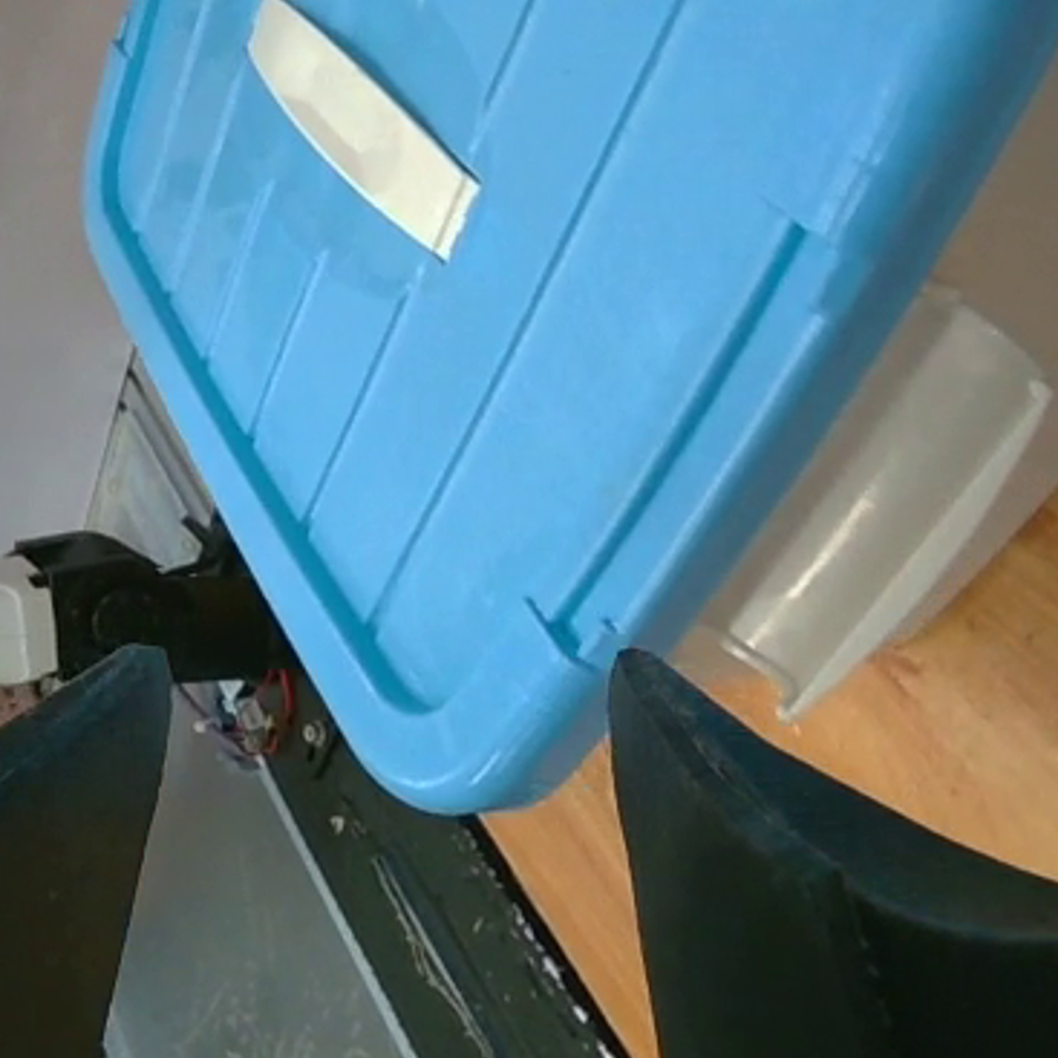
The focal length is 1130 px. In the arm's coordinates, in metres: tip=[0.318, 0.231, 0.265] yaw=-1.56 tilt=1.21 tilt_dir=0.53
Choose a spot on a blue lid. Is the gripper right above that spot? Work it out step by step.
Blue lid: at (727, 70)
Going straight down, the gripper lands at: (859, 653)
Error right in the image: about 0.007 m (measured in the arm's xy plane; from this camera angle, the point appears left of the landing spot)
Error up in the image: about 0.100 m
Image right, in the arm's axes = (cos(yaw), sin(yaw)) = (cos(-1.56), sin(-1.56)) = (0.011, -1.000)
Image up, in the arm's axes = (-sin(yaw), cos(yaw)) = (1.000, 0.011)
Move = error right * image right + error up * image up = 0.007 * (0.011, -1.000) + 0.100 * (1.000, 0.011) = (0.100, -0.006) m
Target = tip + move = (0.318, 0.231) + (0.100, -0.006) = (0.418, 0.225) m
Length of the move = sqrt(0.100^2 + (-0.006)^2) = 0.100 m
Lined up (within 0.02 m)? 0.100 >= 0.02, so no
